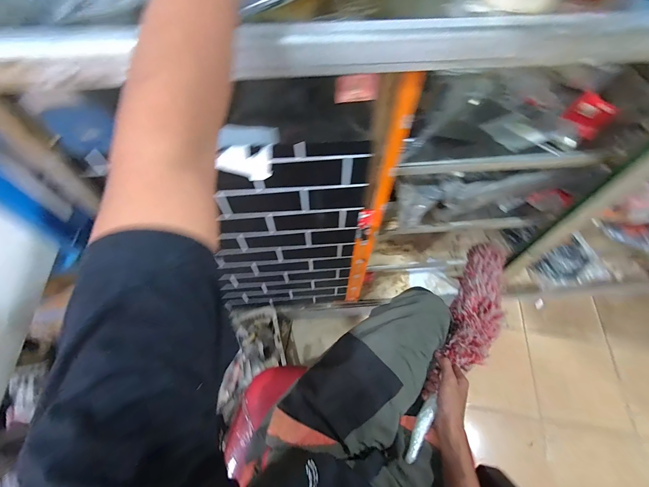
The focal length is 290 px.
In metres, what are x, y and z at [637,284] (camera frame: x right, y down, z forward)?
(1.189, 0.156, 1.091)

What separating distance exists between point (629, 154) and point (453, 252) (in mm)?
665

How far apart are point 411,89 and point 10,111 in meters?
0.489

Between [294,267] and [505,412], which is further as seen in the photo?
[505,412]

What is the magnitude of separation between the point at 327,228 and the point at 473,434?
2.945ft

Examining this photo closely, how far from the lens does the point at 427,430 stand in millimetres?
477

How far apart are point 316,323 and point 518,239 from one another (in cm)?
73.2

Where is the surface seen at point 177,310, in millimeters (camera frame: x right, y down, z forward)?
(-80, 37, 157)

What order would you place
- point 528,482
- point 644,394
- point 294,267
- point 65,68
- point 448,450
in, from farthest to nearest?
point 644,394
point 528,482
point 294,267
point 448,450
point 65,68

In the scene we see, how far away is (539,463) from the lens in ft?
2.866

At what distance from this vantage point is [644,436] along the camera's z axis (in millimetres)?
969

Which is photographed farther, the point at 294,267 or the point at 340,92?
the point at 294,267

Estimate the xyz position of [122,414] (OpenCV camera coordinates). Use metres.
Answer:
(-0.089, 0.075, 0.127)

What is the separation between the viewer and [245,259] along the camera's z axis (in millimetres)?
732

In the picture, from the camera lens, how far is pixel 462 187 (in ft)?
1.998

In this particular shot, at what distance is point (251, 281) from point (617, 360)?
132.5 centimetres

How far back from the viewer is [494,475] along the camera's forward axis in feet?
1.717

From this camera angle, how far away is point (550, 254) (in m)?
0.799

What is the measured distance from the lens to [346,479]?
1.233 ft

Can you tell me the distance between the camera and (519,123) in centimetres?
56.9

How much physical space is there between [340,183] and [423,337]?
1.043ft

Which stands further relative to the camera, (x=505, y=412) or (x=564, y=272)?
(x=505, y=412)

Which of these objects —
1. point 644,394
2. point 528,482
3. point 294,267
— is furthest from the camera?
point 644,394
